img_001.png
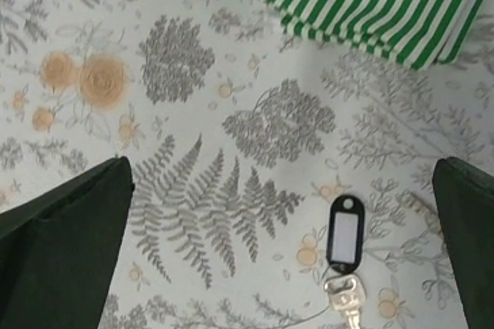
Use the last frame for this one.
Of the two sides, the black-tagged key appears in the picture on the right.
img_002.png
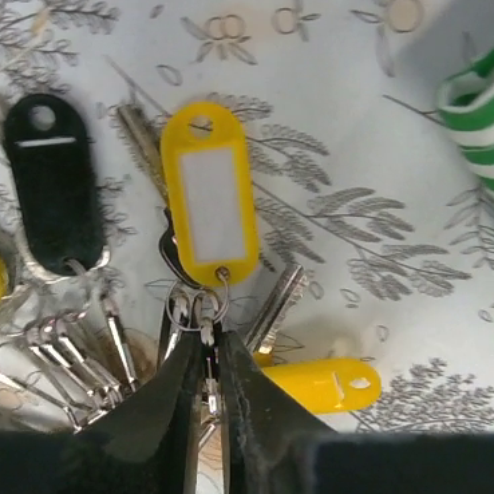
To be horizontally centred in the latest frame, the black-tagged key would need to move right.
